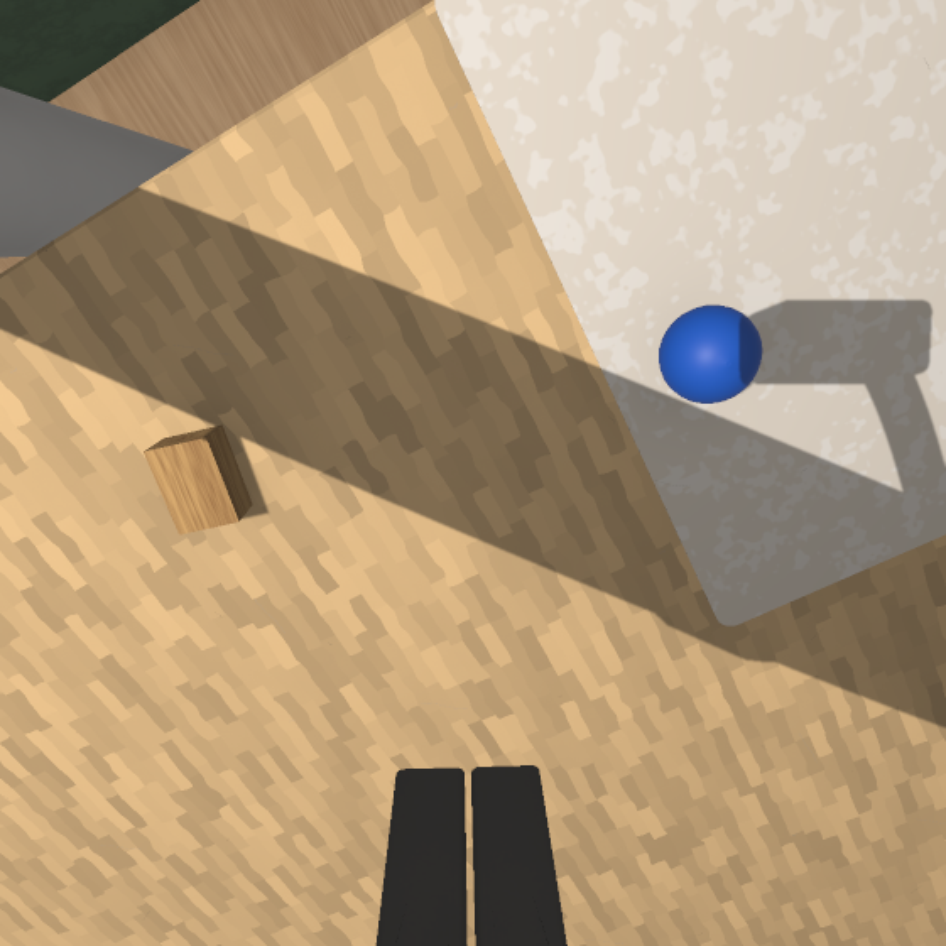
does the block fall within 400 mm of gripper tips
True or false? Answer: True
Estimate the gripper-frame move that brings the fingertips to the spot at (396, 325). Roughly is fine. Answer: Left by 28 mm; up by 53 mm; forward by 197 mm
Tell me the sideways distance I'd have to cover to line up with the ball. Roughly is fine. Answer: Right by 95 mm
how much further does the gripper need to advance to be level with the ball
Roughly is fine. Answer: About 158 mm
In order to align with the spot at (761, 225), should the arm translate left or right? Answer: Right
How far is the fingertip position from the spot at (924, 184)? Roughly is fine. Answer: About 292 mm
